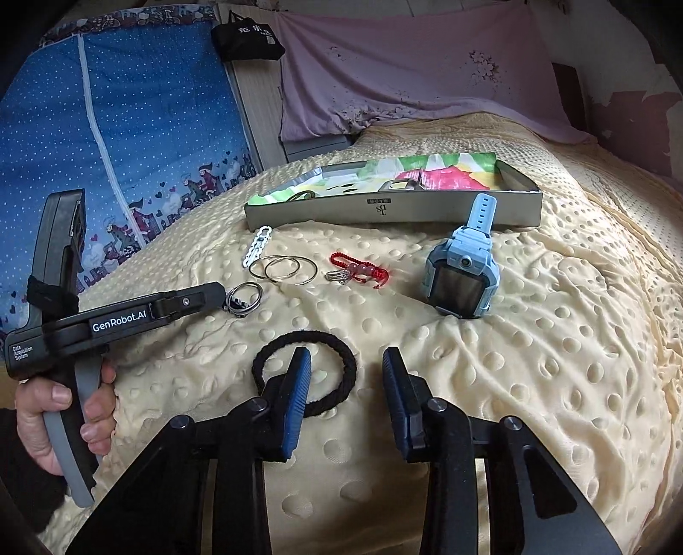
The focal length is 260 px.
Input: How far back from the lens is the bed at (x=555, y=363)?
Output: 9.2 cm
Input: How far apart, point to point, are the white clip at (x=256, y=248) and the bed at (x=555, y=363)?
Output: 25.3 cm
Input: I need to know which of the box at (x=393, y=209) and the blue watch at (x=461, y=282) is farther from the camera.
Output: the box
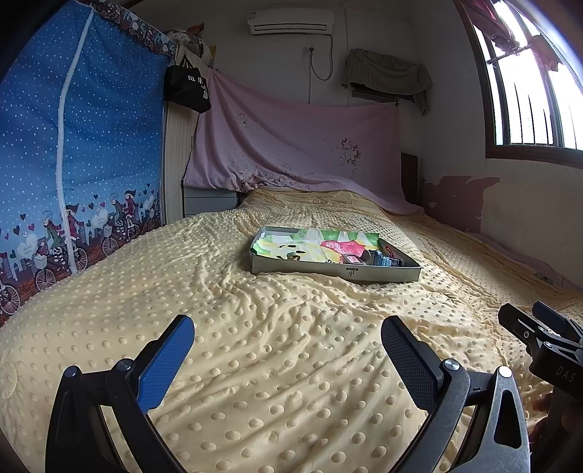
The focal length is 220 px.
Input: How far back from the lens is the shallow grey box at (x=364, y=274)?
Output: 40.2 cm
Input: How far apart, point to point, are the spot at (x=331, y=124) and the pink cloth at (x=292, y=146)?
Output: 39.2 cm
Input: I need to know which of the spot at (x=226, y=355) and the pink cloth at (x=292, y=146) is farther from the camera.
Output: the pink cloth at (x=292, y=146)
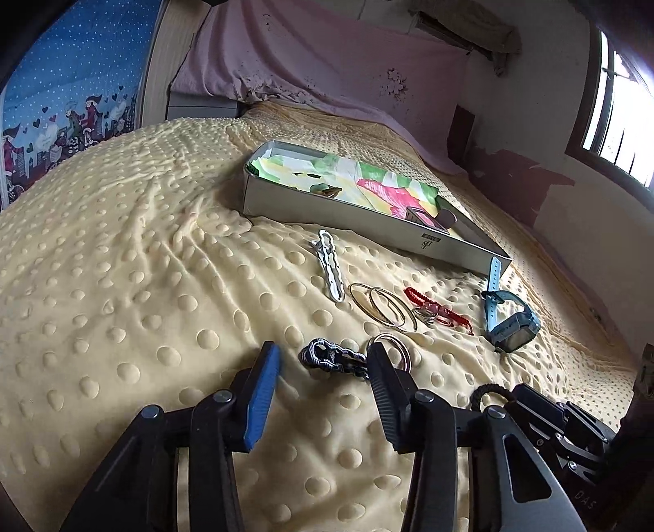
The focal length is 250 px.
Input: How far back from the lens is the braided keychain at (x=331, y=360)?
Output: 12.0 cm
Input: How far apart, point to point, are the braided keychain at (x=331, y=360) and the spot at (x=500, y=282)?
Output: 30.8 cm
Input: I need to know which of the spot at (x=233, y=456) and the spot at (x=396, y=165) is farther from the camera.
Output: the spot at (x=396, y=165)
